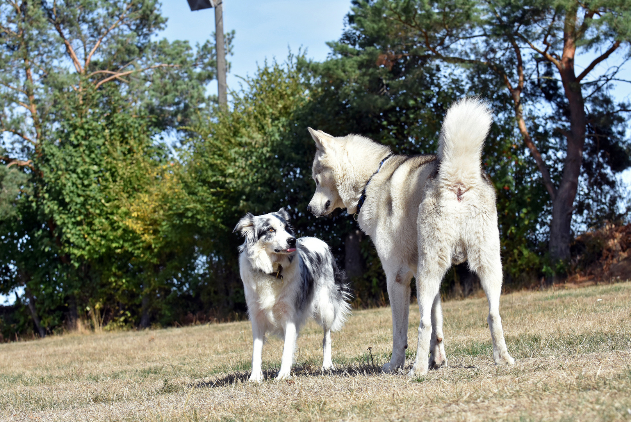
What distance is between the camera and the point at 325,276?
633 centimetres

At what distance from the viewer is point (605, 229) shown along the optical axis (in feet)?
45.9

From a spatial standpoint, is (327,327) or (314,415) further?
(327,327)

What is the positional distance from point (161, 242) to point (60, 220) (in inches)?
128

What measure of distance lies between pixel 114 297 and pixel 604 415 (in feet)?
57.1

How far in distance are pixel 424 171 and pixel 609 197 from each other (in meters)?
11.9

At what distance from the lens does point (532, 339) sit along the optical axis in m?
5.59

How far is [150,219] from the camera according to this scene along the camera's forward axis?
54.6 ft

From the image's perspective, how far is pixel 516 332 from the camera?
6.41m

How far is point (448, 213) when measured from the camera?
414cm

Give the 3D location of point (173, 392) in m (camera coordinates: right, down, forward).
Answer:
(-1.34, 1.70, 5.23)

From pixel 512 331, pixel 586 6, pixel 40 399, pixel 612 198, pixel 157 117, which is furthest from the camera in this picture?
pixel 157 117

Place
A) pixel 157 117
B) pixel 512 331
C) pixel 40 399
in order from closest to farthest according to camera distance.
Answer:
pixel 40 399, pixel 512 331, pixel 157 117

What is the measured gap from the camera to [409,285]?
15.6ft

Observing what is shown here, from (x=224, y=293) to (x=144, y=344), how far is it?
20.2 ft

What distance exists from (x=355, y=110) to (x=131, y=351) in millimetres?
8120

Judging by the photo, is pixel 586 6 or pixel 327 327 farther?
pixel 586 6

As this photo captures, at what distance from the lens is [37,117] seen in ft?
67.5

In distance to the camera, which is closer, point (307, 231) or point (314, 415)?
point (314, 415)

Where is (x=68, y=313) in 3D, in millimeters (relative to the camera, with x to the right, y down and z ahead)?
(-8314, 3458, 18734)

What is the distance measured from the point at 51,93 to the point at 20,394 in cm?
1734

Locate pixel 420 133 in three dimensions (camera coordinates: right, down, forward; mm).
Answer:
(2533, -1882, 13469)

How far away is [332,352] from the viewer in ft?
22.8
